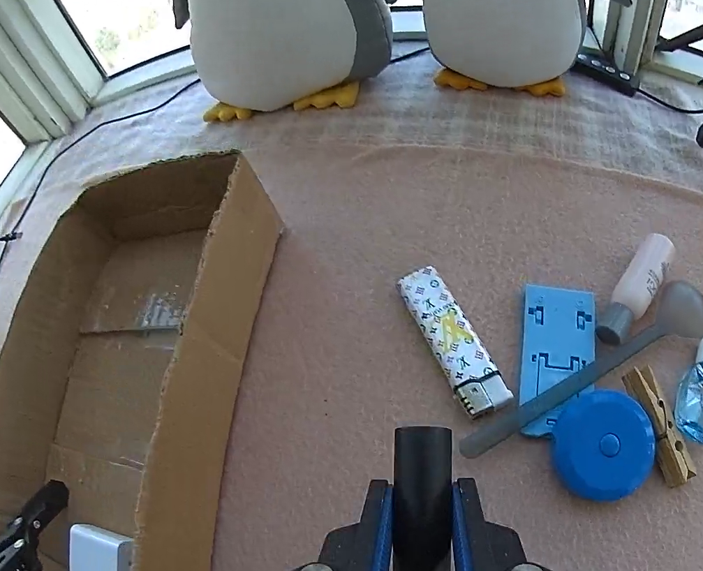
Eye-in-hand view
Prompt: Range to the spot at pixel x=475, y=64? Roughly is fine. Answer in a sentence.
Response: The spot at pixel x=475, y=64 appears at a camera distance of 300 mm.

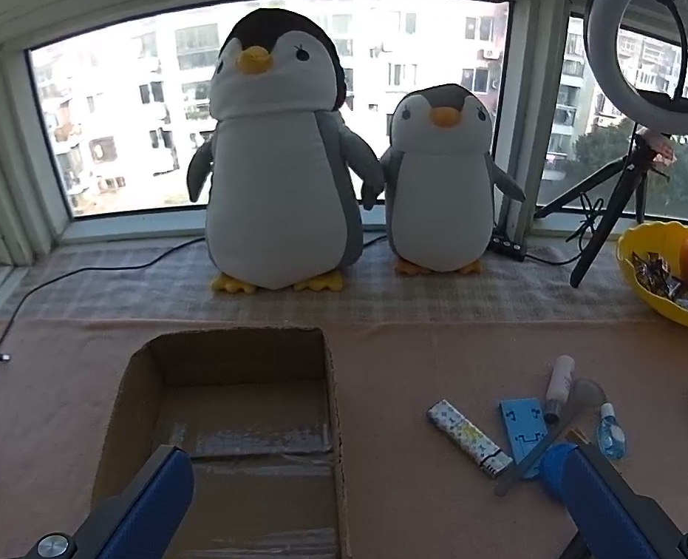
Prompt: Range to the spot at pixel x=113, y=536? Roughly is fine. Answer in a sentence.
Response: The spot at pixel x=113, y=536 appears at a camera distance of 71 mm.

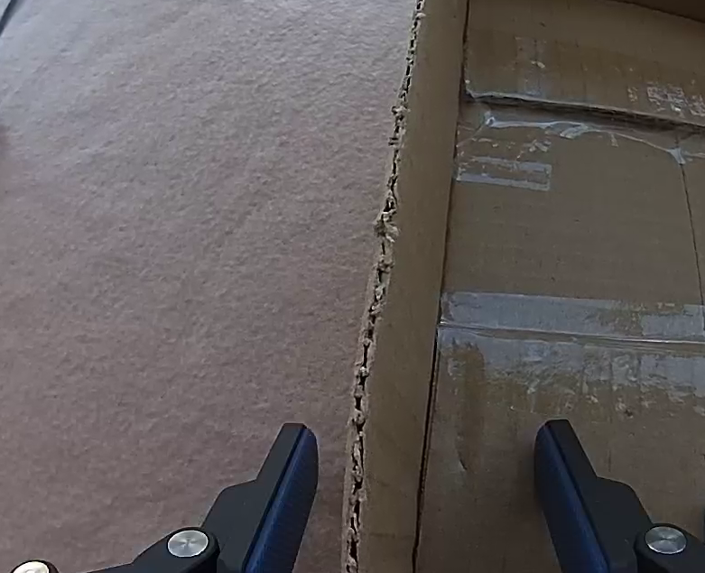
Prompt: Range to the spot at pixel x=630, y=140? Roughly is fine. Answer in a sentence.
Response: The spot at pixel x=630, y=140 appears at a camera distance of 163 mm.

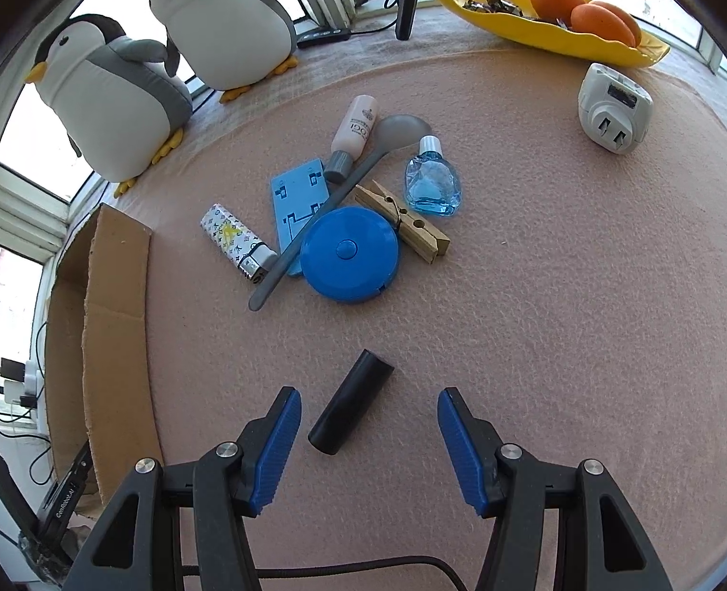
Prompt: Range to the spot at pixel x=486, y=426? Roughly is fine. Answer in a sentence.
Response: The spot at pixel x=486, y=426 appears at a camera distance of 83 mm.

